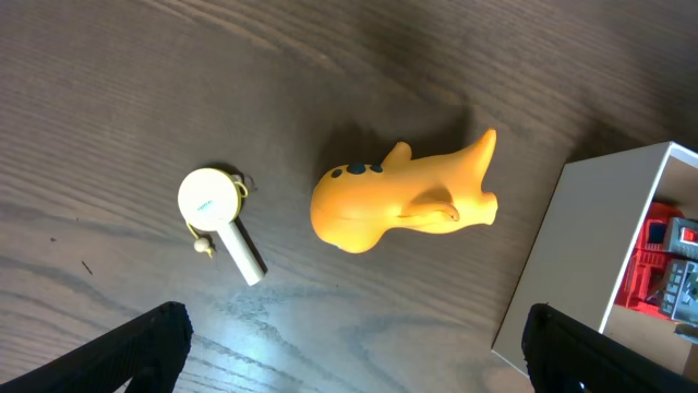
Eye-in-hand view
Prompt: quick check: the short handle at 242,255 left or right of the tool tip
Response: Should be left.

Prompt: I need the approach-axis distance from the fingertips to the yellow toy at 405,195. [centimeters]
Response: Roughly 15.1 centimeters ahead of the tips.

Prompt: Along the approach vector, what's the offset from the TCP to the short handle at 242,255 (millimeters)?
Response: 165 millimeters from the fingertips.

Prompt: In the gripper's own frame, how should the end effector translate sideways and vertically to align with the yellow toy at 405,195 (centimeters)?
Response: Move the gripper 3.7 centimeters right and 3.6 centimeters down.

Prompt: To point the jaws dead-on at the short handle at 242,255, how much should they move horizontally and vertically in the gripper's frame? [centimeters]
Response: It's 8.8 centimeters left and 9.7 centimeters down.

